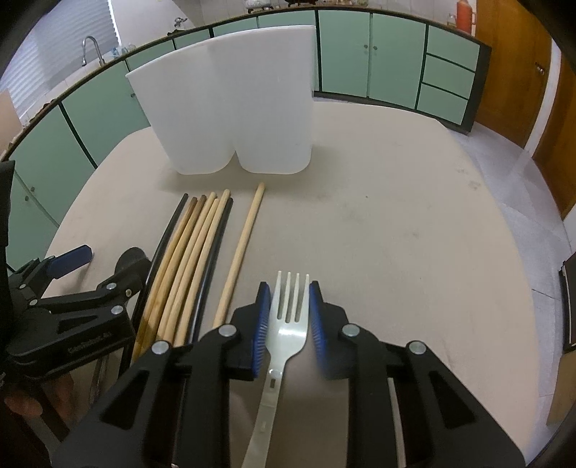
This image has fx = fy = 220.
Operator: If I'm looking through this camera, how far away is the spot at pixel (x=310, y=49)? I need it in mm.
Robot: ~104mm
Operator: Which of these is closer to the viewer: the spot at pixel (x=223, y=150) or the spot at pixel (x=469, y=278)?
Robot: the spot at pixel (x=469, y=278)
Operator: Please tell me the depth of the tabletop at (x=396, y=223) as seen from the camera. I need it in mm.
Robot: ~153mm
